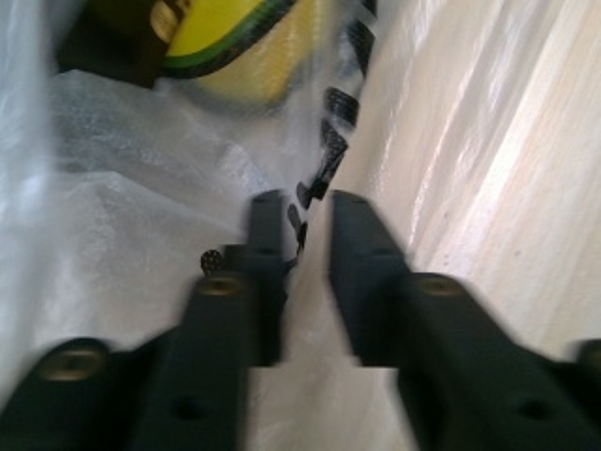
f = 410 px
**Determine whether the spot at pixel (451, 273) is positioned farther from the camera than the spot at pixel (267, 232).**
Yes.

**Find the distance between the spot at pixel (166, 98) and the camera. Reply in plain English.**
Roughly 0.129 m from the viewpoint.

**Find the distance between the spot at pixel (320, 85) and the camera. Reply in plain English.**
Roughly 0.123 m from the viewpoint.

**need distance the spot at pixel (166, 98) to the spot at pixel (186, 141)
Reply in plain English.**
About 0.015 m apart.

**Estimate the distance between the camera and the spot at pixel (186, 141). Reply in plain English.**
0.129 m from the camera.

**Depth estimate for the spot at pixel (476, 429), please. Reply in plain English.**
Somewhere near 0.050 m.

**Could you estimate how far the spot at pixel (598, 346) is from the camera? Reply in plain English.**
Looks like 0.064 m.

